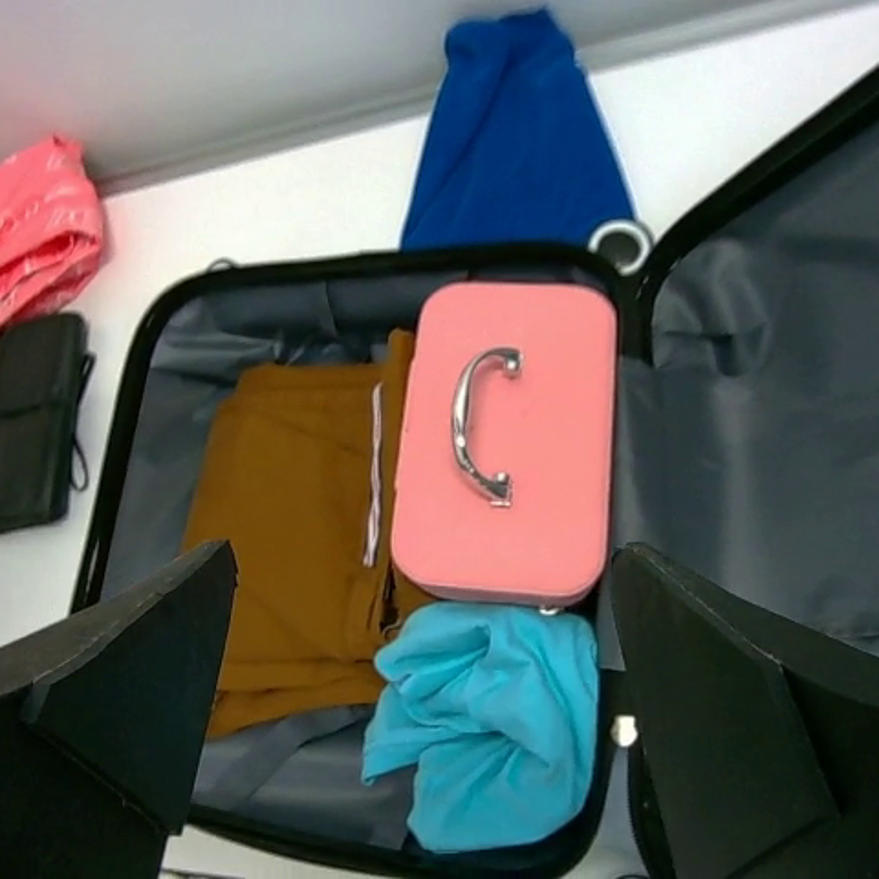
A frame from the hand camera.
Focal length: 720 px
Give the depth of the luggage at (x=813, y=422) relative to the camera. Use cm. Around 44.6 centimeters.
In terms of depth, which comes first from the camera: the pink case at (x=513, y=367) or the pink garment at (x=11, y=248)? The pink case.
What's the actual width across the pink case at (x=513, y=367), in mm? Around 124 millimeters.
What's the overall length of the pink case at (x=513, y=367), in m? Around 0.195 meters.
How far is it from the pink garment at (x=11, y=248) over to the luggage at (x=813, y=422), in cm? Around 82.7 centimeters.
